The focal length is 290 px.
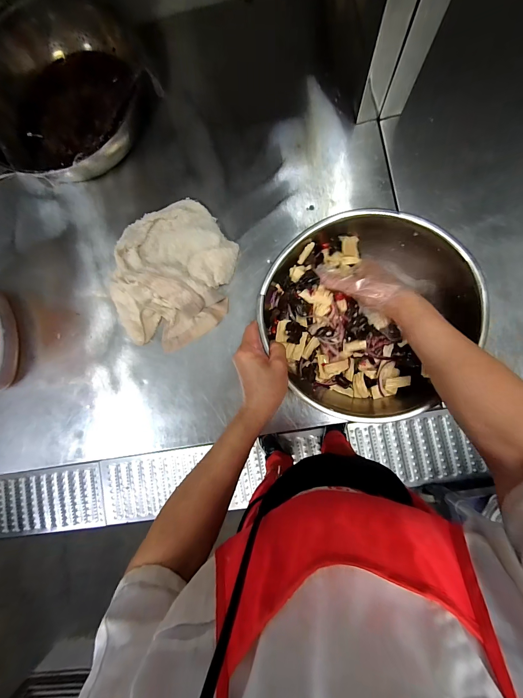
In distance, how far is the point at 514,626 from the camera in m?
0.169

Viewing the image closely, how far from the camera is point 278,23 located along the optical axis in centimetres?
52.1

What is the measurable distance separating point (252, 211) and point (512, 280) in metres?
0.429

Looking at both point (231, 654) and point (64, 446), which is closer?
point (231, 654)

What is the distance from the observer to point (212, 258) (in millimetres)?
472

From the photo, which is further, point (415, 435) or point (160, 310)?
point (415, 435)

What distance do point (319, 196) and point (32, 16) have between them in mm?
504

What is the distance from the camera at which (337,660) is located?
16.5cm

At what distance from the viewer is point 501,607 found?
18.0 centimetres

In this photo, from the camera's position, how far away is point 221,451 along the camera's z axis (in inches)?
13.52

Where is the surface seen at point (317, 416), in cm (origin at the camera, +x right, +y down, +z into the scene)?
(9.1, 11.0, 47.6)

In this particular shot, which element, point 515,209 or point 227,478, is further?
point 515,209

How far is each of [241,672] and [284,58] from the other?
80.0cm

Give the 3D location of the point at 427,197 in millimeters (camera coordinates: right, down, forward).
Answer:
(280, -255, 490)

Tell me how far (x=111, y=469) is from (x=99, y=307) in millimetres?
994

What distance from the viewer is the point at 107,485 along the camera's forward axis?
1.239 metres

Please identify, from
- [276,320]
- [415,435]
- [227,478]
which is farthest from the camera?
[415,435]

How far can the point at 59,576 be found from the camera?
3.851 ft

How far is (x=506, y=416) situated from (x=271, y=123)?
1.850 feet

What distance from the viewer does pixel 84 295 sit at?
1.722 ft

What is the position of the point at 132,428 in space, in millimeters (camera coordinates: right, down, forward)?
(-226, 139, 509)

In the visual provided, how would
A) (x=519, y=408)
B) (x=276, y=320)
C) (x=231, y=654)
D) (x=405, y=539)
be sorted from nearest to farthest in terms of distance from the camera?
(x=231, y=654)
(x=405, y=539)
(x=519, y=408)
(x=276, y=320)

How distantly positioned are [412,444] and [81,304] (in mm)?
1209
